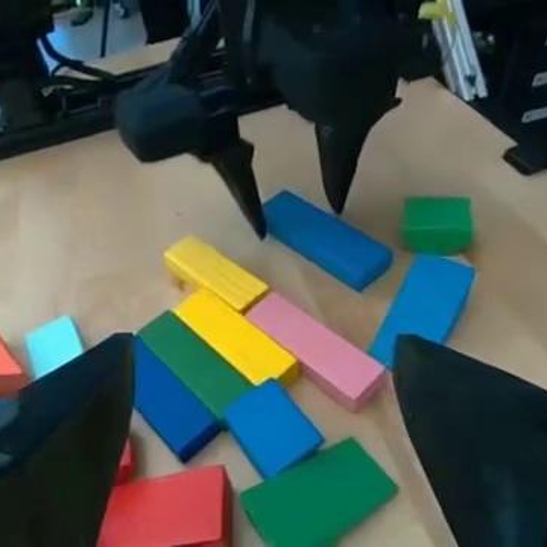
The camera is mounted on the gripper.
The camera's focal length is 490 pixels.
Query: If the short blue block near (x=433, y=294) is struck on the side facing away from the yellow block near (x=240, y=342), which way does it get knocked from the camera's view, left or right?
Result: left
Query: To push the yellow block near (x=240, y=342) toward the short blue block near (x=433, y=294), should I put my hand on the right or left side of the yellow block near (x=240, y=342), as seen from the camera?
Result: left
